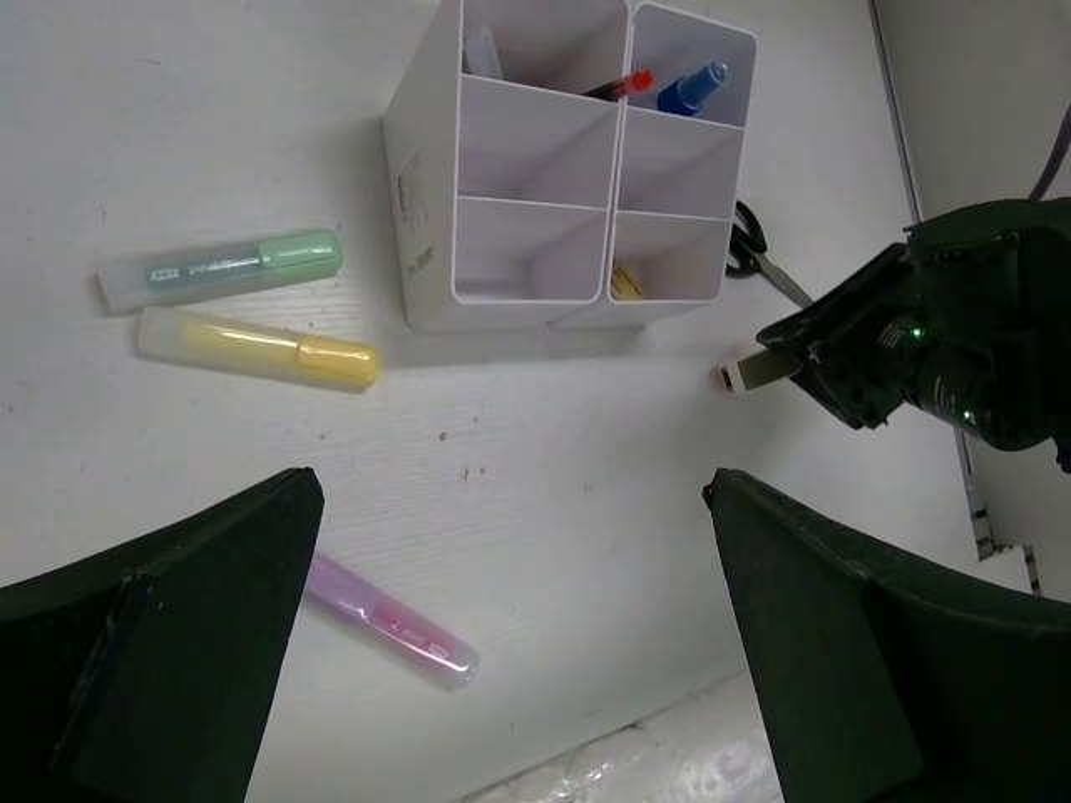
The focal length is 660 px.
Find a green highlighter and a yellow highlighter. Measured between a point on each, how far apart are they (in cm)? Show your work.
Green highlighter: pixel (188, 276), depth ≈ 32.3 cm
Yellow highlighter: pixel (173, 335), depth ≈ 32.1 cm
Offset across the image ≈ 3.0 cm
Depth offset = 32.3 − 32.1 = 0.2 cm
Total distance = √(offset across the image² + depth offset²) = √(3.0² + 0.2²) = 3.0 cm
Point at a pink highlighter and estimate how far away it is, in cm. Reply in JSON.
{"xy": [440, 653], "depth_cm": 37.0}
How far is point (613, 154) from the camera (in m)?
0.35
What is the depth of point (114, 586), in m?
0.08
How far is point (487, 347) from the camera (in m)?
0.42
